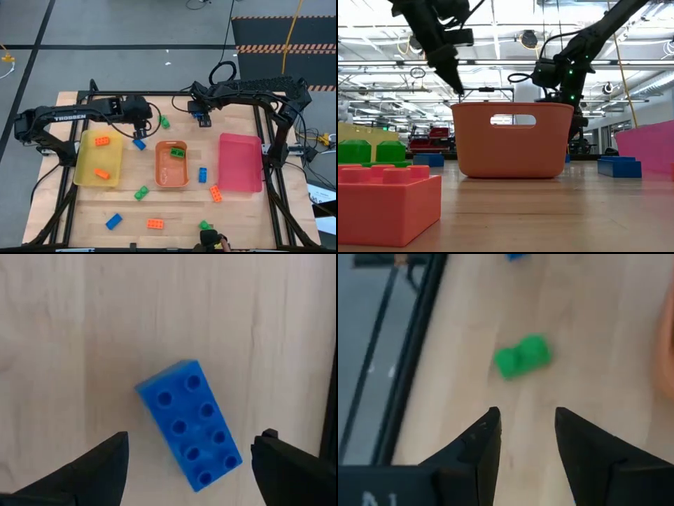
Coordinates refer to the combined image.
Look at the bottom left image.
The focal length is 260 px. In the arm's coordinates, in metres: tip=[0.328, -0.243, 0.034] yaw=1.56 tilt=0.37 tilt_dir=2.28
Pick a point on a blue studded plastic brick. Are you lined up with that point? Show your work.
Blue studded plastic brick: at (190, 423)
Going straight down, the gripper lands at: (178, 433)
Offset right in the picture ≈ 0.006 m
Offset up in the picture ≈ 0.004 m
Picture right, in the arm's axes = (cos(yaw), sin(yaw)) = (cos(1.56), sin(1.56)) = (0.011, 1.000)
Picture up, in the arm's axes = (-sin(yaw), cos(yaw)) = (-1.000, 0.011)
Move = offset right · picture right + offset up · picture up = 0.006 · (0.011, 1.000) + 0.004 · (-1.000, 0.011) = (-0.004, 0.006) m
Target = tip + move = (0.328, -0.243) + (-0.004, 0.006) = (0.324, -0.237) m
Length of the move = √((-0.004)² + 0.006²) = 0.007 m
Lined up (within 0.02 m)? 0.007 < 0.02, so yes
